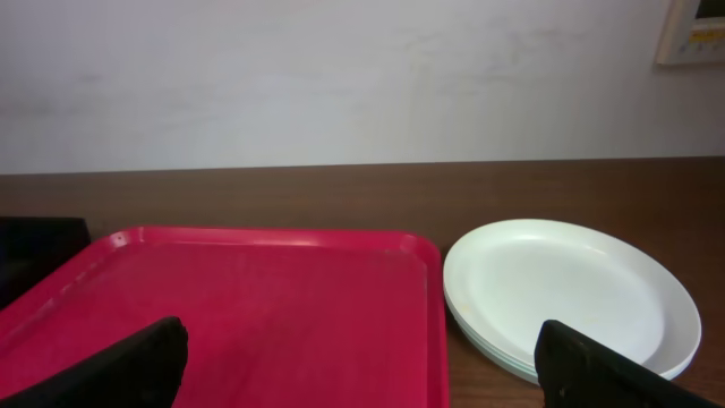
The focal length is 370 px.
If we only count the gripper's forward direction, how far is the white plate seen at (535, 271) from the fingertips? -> The white plate seen at (535, 271): 0.220 meters.
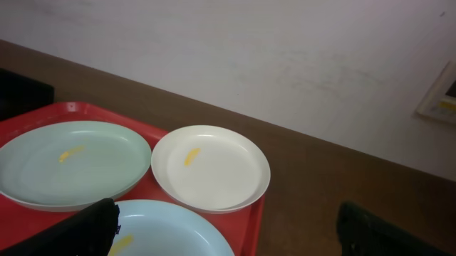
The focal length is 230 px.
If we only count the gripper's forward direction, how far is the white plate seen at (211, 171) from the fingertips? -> The white plate seen at (211, 171): 0.241 meters.
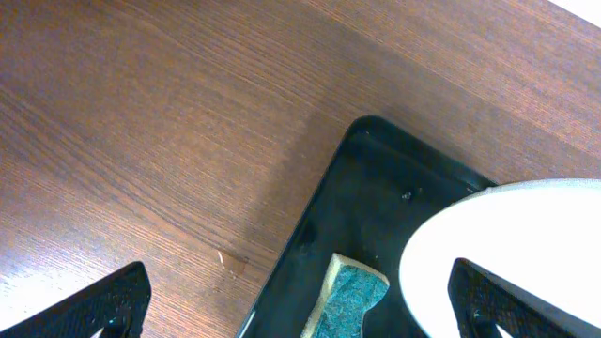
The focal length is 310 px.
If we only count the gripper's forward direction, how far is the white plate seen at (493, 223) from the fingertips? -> The white plate seen at (493, 223): 0.065 meters.
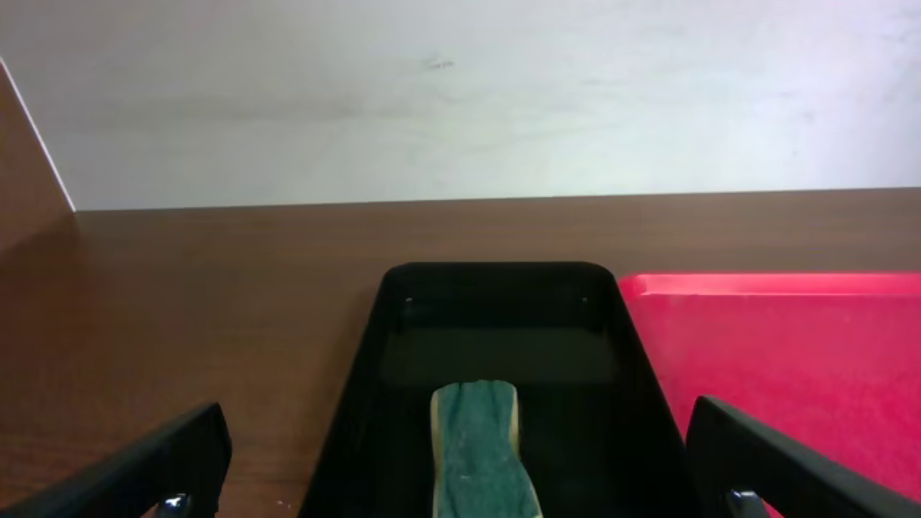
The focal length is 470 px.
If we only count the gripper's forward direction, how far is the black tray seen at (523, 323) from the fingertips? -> The black tray seen at (523, 323): 0.255 meters.
